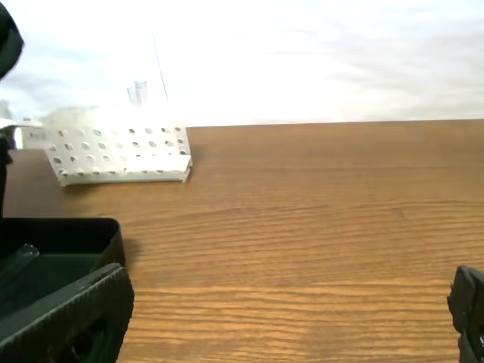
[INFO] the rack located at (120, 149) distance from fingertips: 41.8 cm.
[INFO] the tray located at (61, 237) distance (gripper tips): 33.6 cm.
